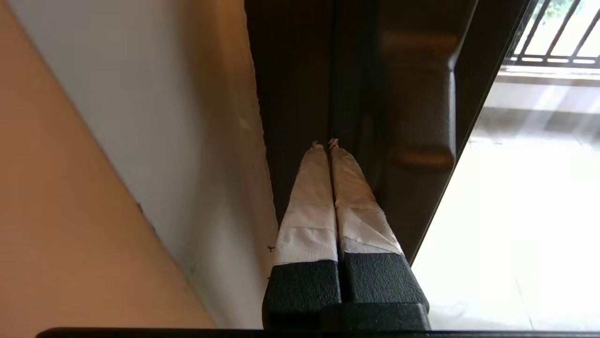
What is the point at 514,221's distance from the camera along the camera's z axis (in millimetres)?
1345

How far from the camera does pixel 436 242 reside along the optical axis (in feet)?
4.24

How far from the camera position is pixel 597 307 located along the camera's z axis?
1.09 meters

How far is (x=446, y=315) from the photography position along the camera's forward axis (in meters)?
1.09

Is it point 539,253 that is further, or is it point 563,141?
point 563,141

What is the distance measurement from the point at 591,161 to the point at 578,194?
273 mm

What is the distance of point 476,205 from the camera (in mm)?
1411

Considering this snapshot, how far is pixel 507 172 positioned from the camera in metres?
1.53

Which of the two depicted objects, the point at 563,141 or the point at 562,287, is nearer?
the point at 562,287

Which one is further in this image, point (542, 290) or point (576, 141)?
point (576, 141)

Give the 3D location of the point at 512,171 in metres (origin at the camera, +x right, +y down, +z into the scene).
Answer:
(1.084, -0.017, 1.532)

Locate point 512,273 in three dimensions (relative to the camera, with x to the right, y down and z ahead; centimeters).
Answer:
(84.1, 39.2, 118.8)

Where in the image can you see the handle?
(422, 99)

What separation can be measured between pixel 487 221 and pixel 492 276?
0.890 ft

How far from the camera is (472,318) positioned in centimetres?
108.3

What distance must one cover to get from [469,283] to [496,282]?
0.344ft

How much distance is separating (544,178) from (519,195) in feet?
0.63

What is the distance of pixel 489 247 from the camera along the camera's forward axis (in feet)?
4.16
